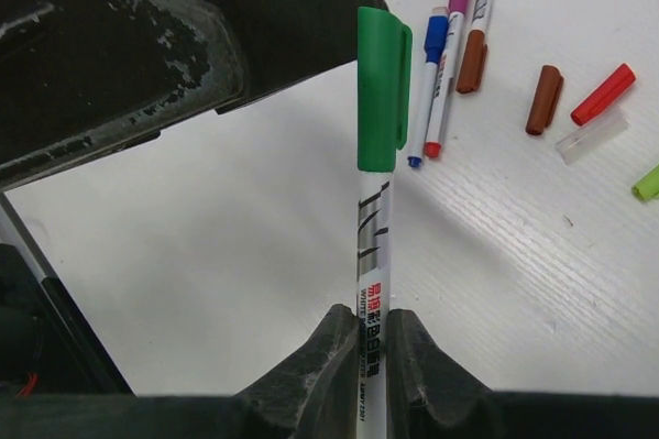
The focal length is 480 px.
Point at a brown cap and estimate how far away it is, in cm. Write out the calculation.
Pixel: (551, 79)
Endpoints: (535, 135), (555, 67)
Apparent span = √((555 - 535)² + (135 - 67)²) = 71 px
True span ≈ 4.3 cm
Distance from the camera = focal length · true span / apparent span = 480 · 4.3 / 71 = 29.1 cm
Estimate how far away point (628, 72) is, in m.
0.27
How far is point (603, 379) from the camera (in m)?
0.26
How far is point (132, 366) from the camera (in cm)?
36.9
